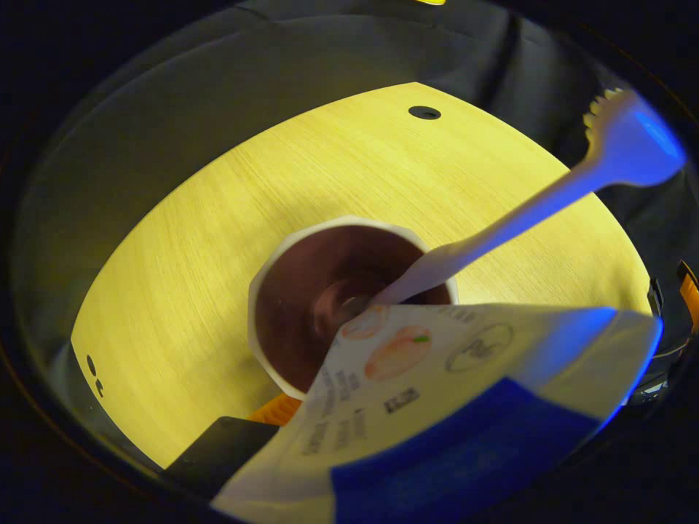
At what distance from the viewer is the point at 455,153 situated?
27.0 cm

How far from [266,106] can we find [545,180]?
0.438 metres

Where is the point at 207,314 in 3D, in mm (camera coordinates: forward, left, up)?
(212, 153, -63)

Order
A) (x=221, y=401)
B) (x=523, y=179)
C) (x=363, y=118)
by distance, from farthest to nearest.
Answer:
(x=363, y=118)
(x=523, y=179)
(x=221, y=401)

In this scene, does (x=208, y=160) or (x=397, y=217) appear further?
(x=208, y=160)

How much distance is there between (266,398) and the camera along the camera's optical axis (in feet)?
0.589

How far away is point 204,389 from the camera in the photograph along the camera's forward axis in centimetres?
18.2

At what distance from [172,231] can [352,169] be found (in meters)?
0.261

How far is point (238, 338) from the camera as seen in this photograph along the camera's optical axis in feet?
0.664

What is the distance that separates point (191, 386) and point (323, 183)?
31.1cm

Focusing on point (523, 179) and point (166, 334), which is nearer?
point (166, 334)

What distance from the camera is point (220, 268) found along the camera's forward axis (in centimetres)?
23.0

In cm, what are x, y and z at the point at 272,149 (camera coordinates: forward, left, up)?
(28.8, 11.2, 18.4)

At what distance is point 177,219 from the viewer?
26.0 centimetres

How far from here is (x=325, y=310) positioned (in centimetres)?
16.6

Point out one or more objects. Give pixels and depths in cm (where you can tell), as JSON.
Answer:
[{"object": "cup", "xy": [333, 305], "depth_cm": 16.8}, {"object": "wooden counter", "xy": [201, 241], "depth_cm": 24.4}, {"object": "toothpaste", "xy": [449, 392]}, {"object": "toothbrush", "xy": [522, 210]}]

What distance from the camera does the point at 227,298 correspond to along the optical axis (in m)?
0.217

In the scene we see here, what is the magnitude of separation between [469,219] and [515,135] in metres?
0.290
